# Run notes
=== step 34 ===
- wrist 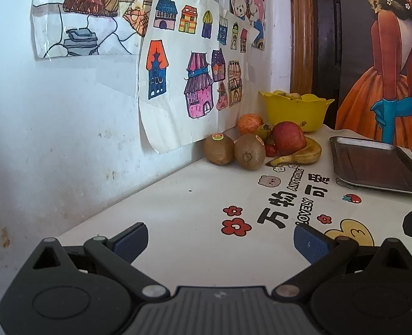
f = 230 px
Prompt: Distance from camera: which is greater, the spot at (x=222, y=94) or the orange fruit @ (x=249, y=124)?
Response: the orange fruit @ (x=249, y=124)

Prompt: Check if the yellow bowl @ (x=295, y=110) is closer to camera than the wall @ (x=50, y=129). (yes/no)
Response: no

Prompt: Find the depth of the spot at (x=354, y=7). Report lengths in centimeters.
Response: 63.4 cm

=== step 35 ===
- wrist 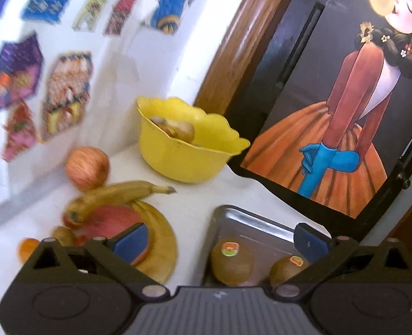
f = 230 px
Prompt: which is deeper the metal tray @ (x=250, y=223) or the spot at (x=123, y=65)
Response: the metal tray @ (x=250, y=223)

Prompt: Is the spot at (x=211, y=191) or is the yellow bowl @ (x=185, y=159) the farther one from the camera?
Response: the spot at (x=211, y=191)

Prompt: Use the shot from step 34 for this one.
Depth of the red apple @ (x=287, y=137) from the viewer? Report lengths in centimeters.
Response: 39.5 cm

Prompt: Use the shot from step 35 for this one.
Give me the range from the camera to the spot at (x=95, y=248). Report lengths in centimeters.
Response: 8.6 cm

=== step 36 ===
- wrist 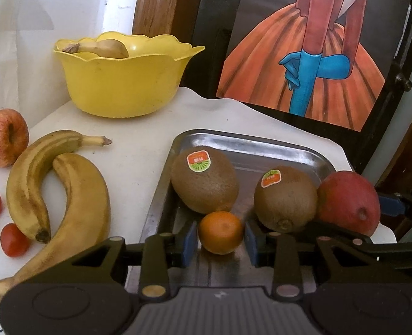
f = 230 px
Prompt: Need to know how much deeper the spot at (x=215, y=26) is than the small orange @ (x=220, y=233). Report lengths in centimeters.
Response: 38.3 cm

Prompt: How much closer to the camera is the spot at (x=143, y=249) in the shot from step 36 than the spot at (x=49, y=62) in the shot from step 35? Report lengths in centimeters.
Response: 8.5 cm

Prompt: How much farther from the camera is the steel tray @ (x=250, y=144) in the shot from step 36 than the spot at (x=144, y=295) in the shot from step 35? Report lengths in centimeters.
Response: 22.6 cm

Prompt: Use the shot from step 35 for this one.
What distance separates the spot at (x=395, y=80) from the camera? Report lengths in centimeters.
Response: 57.0 cm

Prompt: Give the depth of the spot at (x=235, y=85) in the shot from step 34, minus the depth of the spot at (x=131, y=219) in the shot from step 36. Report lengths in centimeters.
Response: 30.1 cm

